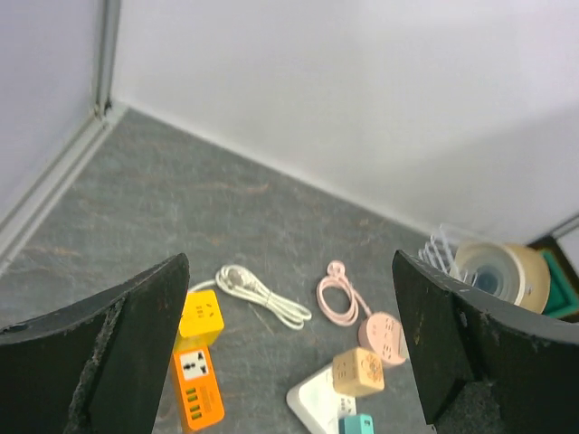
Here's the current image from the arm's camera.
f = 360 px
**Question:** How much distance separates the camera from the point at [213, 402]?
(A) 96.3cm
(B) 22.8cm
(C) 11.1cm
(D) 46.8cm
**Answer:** (D) 46.8cm

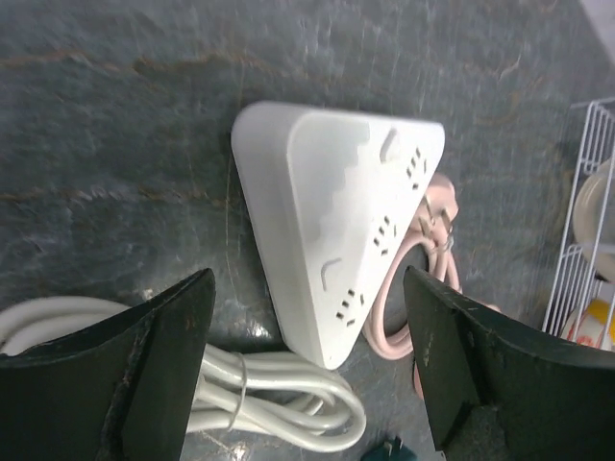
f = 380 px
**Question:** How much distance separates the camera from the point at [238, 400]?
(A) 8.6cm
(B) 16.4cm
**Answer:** (B) 16.4cm

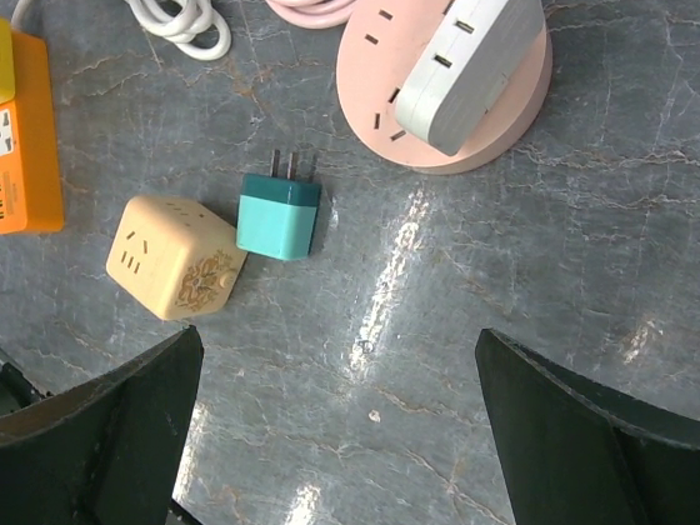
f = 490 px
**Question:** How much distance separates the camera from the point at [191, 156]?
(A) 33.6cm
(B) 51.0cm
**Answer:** (A) 33.6cm

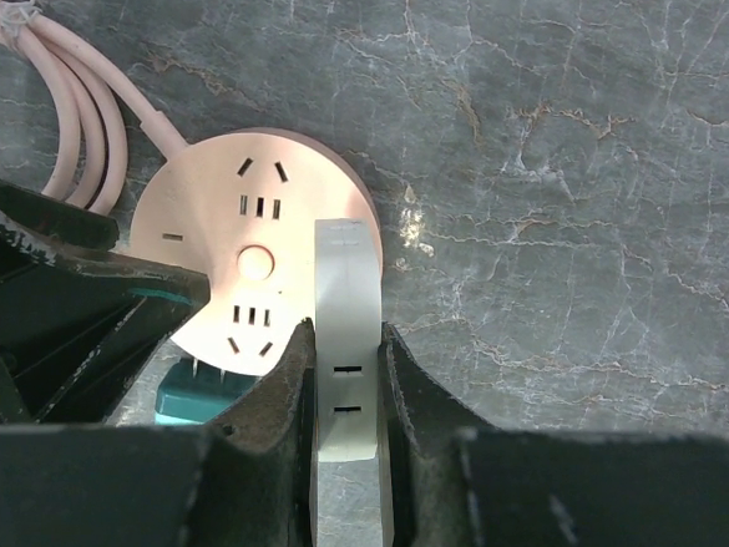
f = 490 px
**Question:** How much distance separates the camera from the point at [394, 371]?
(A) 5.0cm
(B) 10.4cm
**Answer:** (B) 10.4cm

